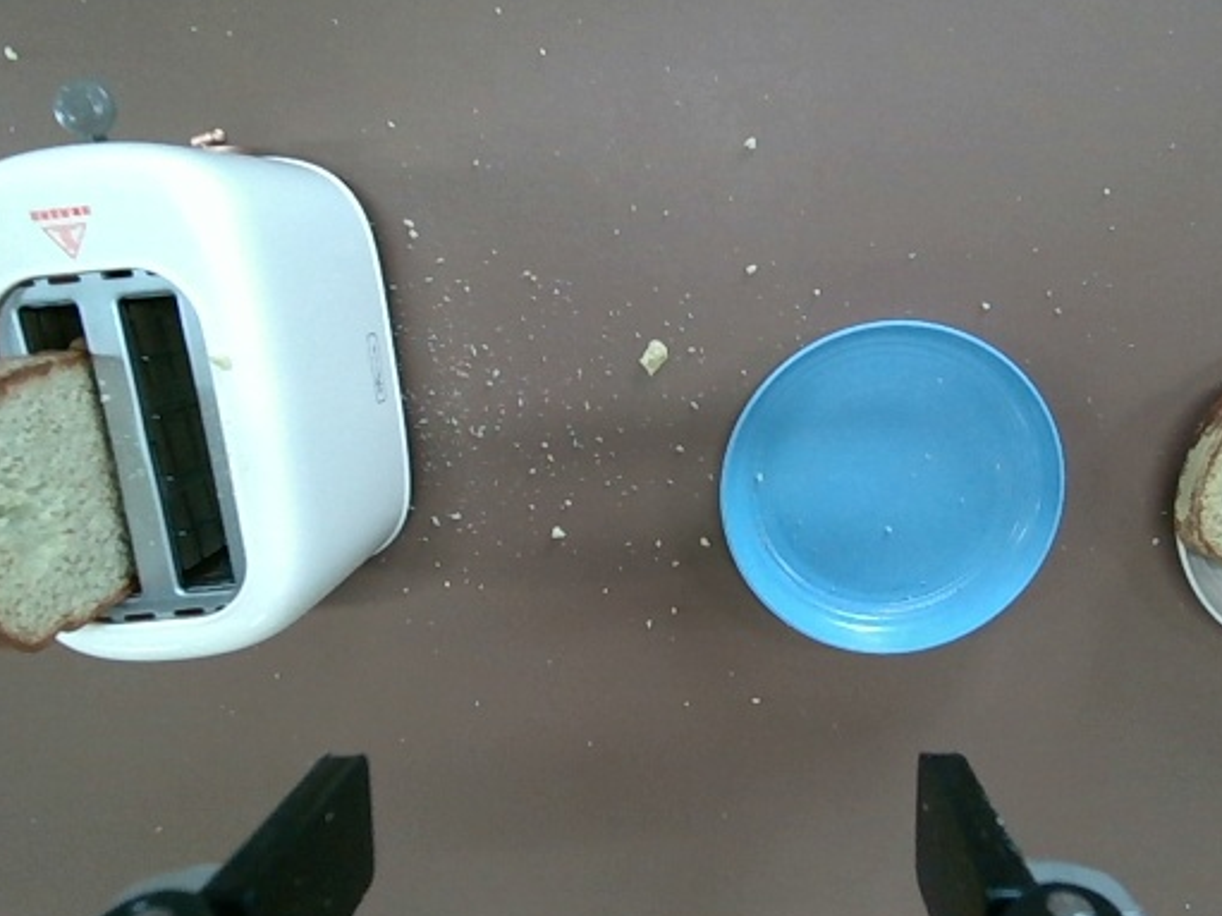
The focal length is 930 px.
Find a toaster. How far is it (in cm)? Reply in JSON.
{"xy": [216, 281], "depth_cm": 37.0}
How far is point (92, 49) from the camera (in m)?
0.505
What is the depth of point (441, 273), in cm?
52.9
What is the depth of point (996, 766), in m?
0.589
